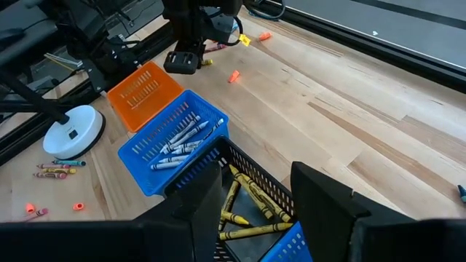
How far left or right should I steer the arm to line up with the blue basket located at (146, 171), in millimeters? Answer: 160mm left
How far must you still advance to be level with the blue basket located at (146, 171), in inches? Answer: ~10in
